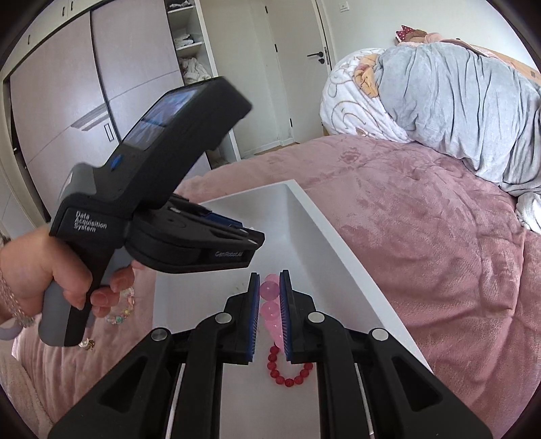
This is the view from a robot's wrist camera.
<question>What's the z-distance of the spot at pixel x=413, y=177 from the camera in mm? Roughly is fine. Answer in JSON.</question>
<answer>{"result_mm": 410}</answer>
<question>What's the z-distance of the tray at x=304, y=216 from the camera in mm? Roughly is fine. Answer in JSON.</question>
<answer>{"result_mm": 239}</answer>
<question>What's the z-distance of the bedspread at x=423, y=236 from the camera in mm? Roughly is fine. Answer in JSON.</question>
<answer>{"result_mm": 283}</answer>
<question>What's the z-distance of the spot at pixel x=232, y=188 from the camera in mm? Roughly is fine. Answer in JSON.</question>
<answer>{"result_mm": 439}</answer>
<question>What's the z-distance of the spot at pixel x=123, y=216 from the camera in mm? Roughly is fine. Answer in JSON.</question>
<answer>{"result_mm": 70}</answer>
